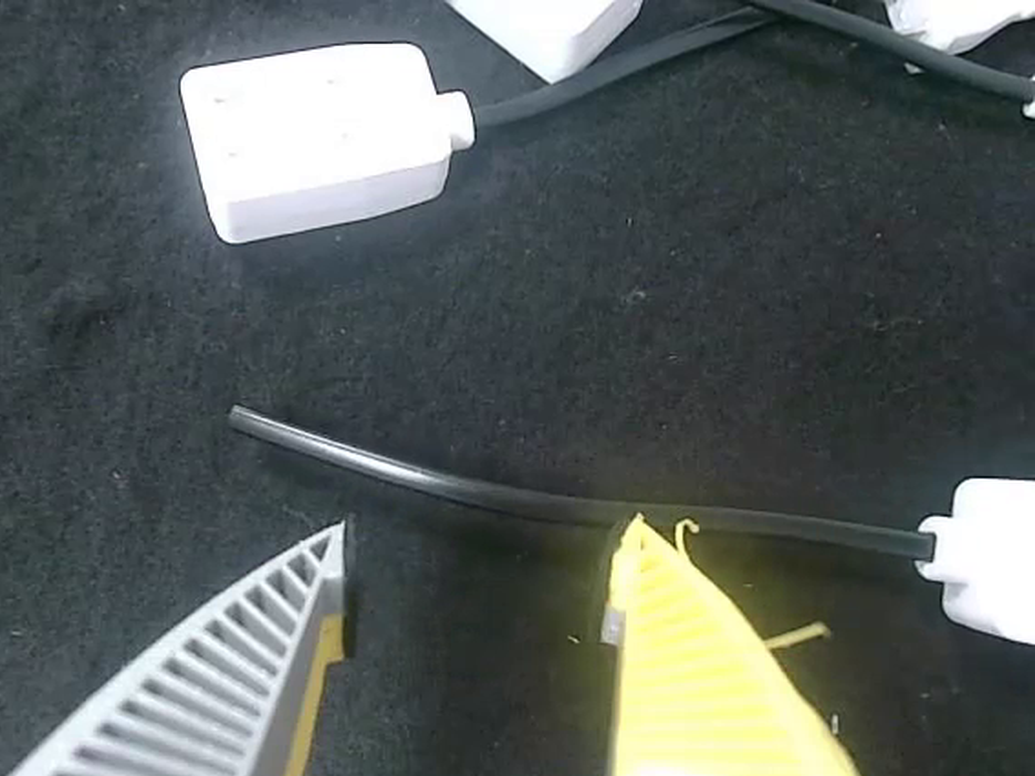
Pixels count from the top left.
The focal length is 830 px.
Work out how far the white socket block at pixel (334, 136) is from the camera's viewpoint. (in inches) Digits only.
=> 6.2
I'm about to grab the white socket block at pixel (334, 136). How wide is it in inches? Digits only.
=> 1.3
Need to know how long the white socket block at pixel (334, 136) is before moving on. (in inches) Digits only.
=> 2.1
